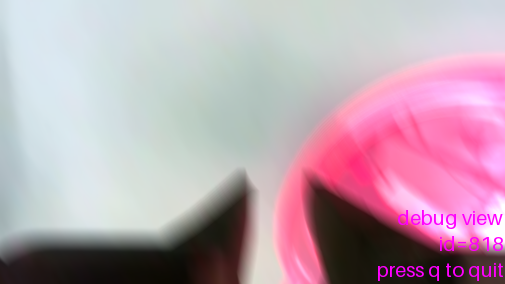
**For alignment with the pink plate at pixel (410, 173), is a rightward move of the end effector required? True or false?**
True.

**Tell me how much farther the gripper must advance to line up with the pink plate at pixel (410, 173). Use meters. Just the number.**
0.01

